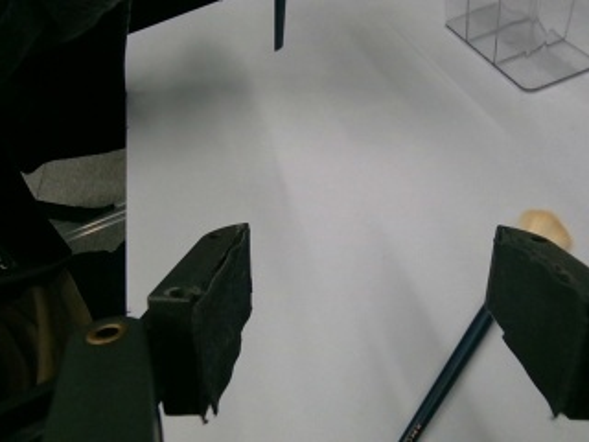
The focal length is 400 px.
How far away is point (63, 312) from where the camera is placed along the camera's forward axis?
39.1cm

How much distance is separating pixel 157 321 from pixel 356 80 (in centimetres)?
30.3

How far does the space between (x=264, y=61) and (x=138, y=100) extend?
0.13 metres

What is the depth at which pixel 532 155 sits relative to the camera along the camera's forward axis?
230 mm

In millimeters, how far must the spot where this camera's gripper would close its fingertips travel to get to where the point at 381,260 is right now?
112

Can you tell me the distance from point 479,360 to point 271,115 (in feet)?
0.80

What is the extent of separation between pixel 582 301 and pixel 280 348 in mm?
160

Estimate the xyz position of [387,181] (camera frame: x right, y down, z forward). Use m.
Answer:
(0.060, -0.025, 0.252)

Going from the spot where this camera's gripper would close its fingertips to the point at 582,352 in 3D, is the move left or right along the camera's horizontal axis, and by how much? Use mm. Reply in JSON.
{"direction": "right", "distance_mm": 30}

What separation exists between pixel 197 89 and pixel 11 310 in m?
0.26

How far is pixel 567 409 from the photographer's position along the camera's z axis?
0.07 metres

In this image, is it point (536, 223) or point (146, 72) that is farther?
point (146, 72)

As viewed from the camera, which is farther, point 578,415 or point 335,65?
point 335,65

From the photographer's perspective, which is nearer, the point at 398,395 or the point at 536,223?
the point at 398,395

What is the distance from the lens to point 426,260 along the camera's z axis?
20.9 centimetres

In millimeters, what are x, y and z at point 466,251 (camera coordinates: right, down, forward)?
(92, 16, 205)

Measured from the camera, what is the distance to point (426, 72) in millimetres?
309

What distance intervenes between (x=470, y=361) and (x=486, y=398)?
1.6 centimetres

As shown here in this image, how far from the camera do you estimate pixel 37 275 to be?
1.318 ft

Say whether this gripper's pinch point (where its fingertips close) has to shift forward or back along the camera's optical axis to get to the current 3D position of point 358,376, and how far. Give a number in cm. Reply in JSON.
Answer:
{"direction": "forward", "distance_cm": 7.3}

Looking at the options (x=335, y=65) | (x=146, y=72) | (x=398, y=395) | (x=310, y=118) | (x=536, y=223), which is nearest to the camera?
(x=398, y=395)

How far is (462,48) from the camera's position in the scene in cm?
31.6

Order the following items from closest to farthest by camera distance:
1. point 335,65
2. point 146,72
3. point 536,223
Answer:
point 536,223
point 335,65
point 146,72

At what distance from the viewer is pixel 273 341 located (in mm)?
209

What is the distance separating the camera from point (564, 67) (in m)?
0.27

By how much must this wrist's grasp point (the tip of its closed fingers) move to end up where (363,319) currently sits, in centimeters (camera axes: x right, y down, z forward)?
(1.6, 4.3, 8.9)

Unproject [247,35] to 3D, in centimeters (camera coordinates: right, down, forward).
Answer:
(-4.9, -19.8, 43.4)
